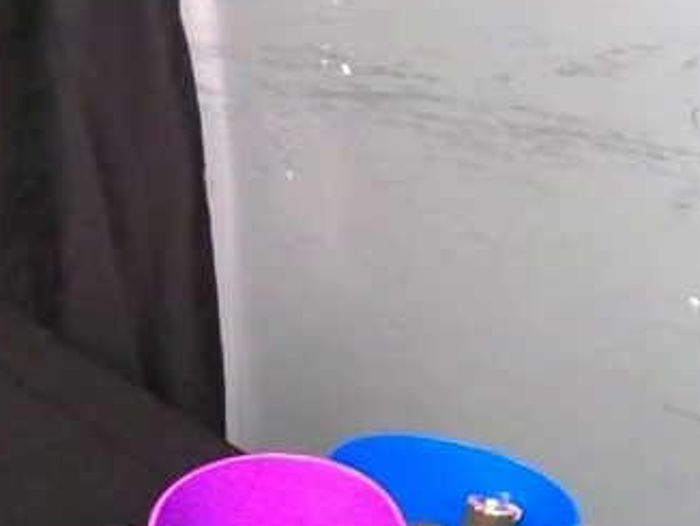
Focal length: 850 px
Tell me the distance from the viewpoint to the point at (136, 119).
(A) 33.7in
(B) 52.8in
A
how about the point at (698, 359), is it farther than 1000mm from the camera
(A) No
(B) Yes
A
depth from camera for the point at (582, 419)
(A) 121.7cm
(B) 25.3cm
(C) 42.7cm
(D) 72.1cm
D
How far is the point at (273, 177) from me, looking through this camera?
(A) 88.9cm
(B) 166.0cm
A
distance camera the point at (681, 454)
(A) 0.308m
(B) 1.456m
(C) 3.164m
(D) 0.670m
D
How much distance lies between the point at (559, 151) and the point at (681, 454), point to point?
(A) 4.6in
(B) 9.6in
B
